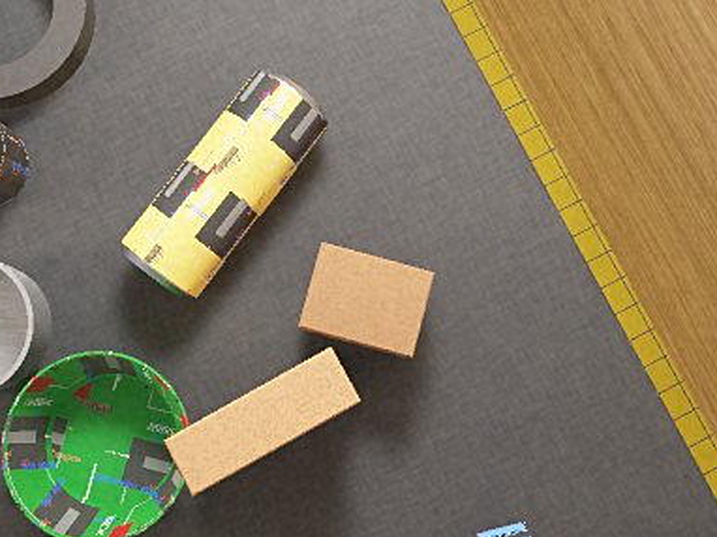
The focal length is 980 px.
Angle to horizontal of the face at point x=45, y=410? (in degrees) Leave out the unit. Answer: 73
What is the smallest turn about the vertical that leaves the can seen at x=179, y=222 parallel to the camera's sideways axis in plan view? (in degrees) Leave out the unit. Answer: 53
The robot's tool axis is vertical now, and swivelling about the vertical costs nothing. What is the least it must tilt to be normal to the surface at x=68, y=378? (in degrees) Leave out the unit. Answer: 73
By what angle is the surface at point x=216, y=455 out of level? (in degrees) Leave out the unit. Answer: 0
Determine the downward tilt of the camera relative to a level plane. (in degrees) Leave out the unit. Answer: 85
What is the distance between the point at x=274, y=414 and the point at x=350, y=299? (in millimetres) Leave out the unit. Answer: 124
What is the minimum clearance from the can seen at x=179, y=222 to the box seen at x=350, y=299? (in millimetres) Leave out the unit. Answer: 40
